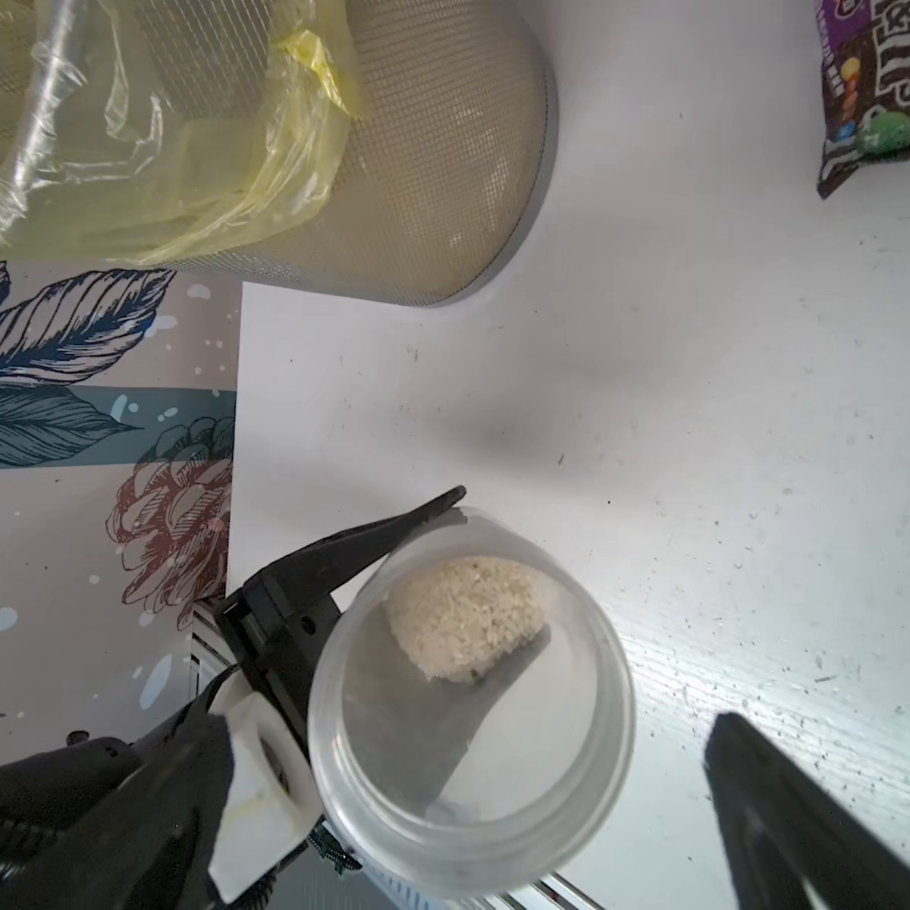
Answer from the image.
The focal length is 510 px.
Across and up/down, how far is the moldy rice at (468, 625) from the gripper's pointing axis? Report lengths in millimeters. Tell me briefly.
Move 2 mm left and 55 mm down.
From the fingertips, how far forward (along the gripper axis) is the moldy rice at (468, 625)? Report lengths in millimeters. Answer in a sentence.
The along-axis distance from the fingertips to the moldy rice at (468, 625) works out to 83 mm.
